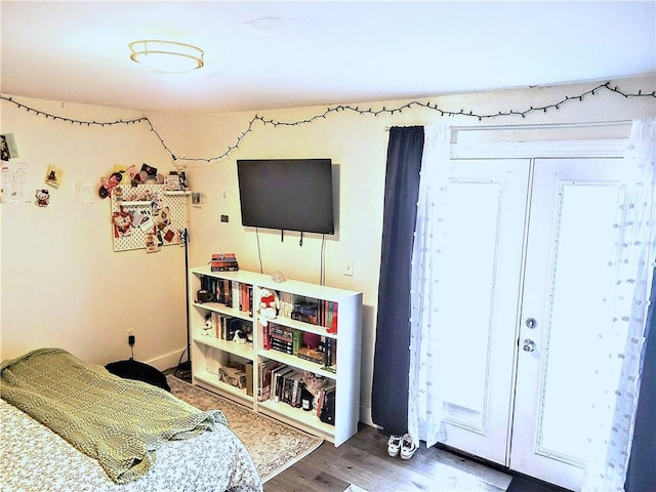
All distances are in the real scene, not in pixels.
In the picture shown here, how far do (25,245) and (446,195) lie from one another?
3000mm

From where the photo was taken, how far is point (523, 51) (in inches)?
74.7

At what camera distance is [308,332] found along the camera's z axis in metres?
3.53

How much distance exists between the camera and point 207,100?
338 centimetres

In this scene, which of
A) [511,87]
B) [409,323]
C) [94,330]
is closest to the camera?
[511,87]

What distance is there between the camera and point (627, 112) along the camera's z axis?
240 centimetres

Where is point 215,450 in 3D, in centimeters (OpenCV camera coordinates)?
(-57, 104, 242)

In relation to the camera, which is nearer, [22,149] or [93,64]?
[93,64]

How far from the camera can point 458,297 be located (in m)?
3.11

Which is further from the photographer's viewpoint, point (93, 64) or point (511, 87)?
point (511, 87)

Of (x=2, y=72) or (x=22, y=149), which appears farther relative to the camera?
(x=22, y=149)

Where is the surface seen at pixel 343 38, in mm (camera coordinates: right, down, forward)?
(58, -755, 1735)

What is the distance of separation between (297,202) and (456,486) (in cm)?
217

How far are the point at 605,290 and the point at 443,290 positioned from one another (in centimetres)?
92

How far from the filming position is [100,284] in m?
3.97

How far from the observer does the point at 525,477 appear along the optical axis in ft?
9.71

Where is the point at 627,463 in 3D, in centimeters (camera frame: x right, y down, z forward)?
(154, 112, 245)

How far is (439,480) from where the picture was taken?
116 inches

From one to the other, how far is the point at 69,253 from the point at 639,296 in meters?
3.82

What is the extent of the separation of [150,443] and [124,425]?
0.24 meters

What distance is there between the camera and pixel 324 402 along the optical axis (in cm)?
340

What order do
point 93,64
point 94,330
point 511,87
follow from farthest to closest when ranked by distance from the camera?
1. point 94,330
2. point 511,87
3. point 93,64

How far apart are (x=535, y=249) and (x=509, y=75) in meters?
1.02
